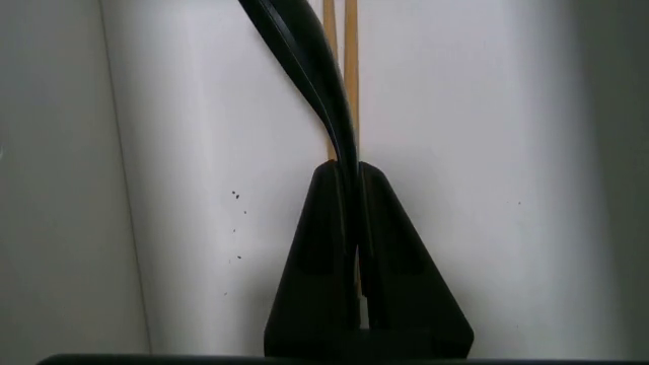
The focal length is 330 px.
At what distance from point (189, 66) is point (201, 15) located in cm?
2.4

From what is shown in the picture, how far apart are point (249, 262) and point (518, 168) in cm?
12.7

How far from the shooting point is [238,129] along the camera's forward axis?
0.482 feet

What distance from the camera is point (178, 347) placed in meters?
0.144

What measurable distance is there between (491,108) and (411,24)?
2.08 inches

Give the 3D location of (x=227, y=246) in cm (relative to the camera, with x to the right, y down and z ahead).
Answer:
(-4.2, 2.9, 14.6)

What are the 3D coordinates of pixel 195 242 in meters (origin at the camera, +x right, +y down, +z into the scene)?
(-0.057, 0.027, 0.146)

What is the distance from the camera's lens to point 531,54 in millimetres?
149

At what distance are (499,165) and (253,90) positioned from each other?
0.379ft

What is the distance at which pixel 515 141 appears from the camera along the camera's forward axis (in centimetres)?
14.8

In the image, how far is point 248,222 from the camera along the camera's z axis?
0.146 m

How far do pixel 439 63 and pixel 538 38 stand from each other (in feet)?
0.156

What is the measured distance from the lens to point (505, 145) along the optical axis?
0.484 ft

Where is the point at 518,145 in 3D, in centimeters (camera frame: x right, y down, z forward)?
(8.8, -1.7, 14.8)

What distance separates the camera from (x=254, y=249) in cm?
14.5

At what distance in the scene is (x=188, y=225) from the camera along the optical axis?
0.146 metres

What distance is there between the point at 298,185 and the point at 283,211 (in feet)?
0.044

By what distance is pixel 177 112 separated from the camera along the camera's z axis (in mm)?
146
